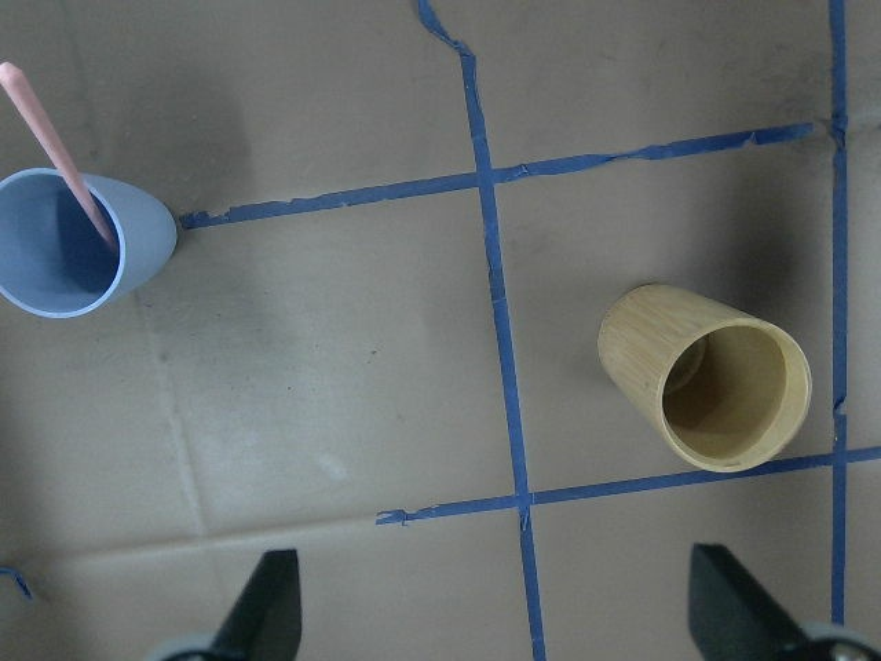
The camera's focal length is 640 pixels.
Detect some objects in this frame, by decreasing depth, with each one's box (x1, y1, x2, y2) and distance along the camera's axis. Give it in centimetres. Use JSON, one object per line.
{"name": "bamboo cup", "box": [597, 285, 811, 472], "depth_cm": 40.3}
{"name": "blue plastic cup", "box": [0, 168, 176, 318], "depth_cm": 38.5}
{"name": "pink stick", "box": [0, 62, 118, 252], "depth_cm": 22.8}

